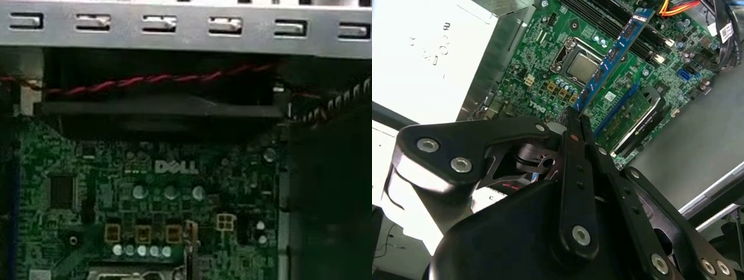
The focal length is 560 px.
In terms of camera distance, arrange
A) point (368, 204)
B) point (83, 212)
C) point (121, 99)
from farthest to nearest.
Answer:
1. point (83, 212)
2. point (368, 204)
3. point (121, 99)

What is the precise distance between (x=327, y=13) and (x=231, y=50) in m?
0.04

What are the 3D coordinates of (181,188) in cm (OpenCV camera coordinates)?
(-0.3, 2.9, 33.9)

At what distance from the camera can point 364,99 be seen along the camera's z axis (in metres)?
0.23

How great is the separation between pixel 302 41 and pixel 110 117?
7.3 cm

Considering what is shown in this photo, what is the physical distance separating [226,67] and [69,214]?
0.17 meters

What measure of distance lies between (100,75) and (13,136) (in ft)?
0.46

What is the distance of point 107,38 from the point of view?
18.7 cm

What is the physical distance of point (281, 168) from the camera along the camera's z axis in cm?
34.9

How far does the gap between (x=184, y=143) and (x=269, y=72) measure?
135mm

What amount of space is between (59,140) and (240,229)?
123 mm

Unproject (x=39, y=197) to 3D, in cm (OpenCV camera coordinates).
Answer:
(-8.9, 3.5, 33.3)

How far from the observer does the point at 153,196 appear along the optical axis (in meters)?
0.34

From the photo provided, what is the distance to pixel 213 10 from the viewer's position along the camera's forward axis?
19.0 cm

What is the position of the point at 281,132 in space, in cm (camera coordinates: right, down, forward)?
(5.8, -0.4, 34.5)

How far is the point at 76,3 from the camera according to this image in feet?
0.61

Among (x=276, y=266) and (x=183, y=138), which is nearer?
(x=183, y=138)

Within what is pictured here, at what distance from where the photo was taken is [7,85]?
0.31m

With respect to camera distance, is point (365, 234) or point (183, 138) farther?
point (183, 138)

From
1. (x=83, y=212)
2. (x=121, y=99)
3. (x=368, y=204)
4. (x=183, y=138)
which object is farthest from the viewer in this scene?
(x=83, y=212)

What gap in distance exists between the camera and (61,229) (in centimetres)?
33.2

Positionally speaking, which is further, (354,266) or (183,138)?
(183,138)

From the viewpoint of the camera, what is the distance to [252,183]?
13.48 inches
